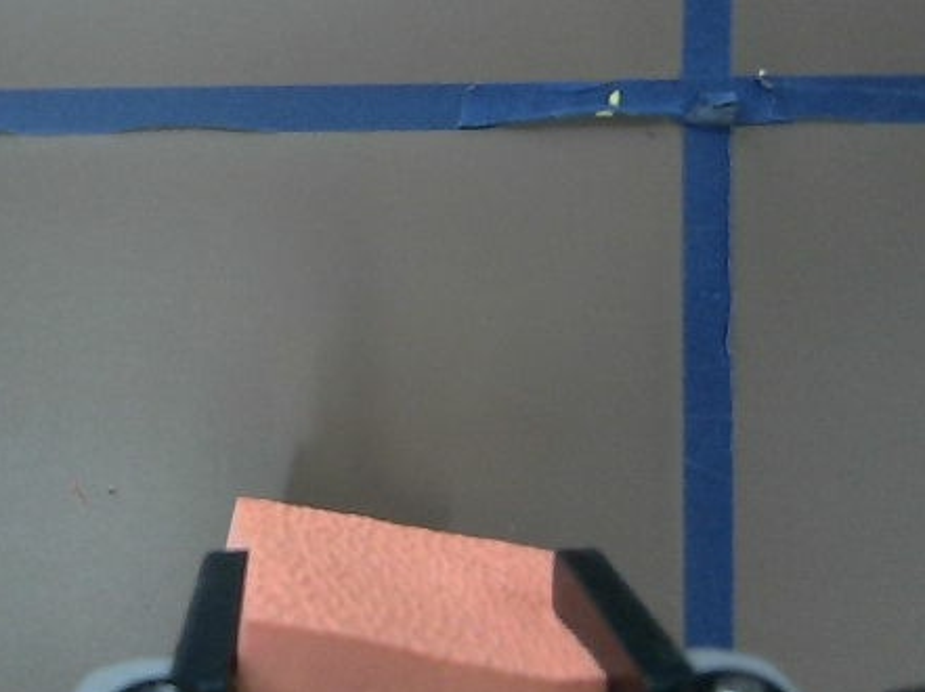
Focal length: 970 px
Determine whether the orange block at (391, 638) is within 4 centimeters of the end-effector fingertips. Yes
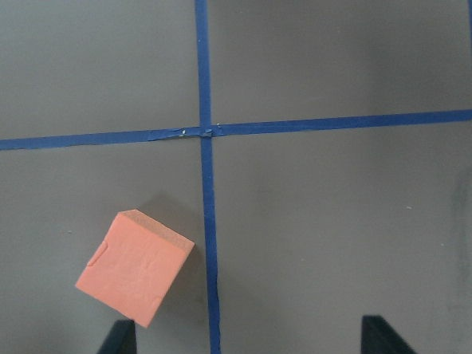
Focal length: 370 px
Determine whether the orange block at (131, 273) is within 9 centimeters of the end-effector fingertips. No
